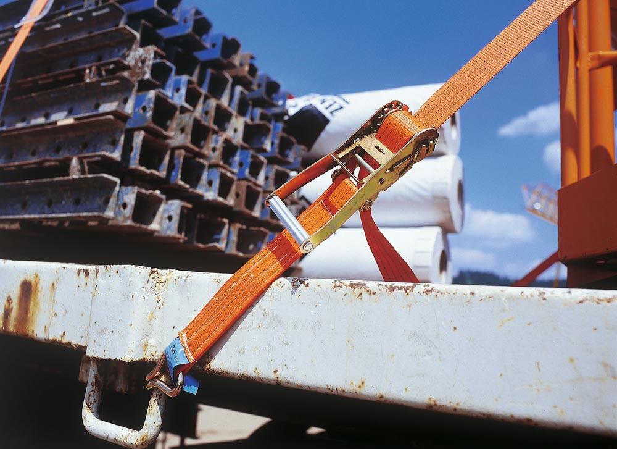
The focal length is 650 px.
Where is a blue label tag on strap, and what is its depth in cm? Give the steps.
Pixel: (179, 360)
Opposite edges: (170, 343), (193, 394)
Span in the image = √((193 - 170)² + (394 - 343)²) = 56 px
Physical span ≈ 7.3 cm
Depth = focal length · physical span / span in the image = 650 · 7.3 / 56 = 84.7 cm
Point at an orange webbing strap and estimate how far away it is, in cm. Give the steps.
Pixel: (284, 259)
Opposite edges: (180, 370), (408, 140)
Span in the image = √((408 - 180)² + (370 - 140)²) = 324 px
Physical span ≈ 42.1 cm
Depth = focal length · physical span / span in the image = 650 · 42.1 / 324 = 84.5 cm
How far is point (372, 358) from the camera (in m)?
0.759
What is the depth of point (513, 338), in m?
0.703
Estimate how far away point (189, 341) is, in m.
0.840
